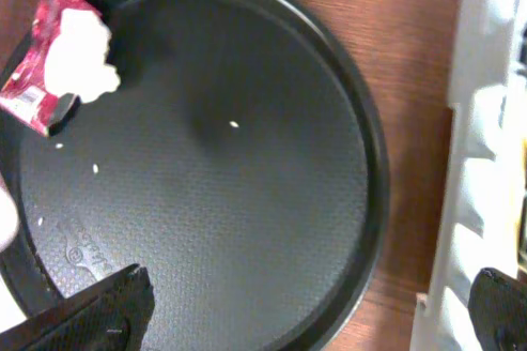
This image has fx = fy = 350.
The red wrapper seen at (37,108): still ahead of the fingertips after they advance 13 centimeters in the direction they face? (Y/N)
Y
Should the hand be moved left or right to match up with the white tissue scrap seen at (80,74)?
left
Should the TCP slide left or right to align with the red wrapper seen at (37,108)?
left
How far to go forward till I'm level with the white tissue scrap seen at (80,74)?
20.9 centimeters
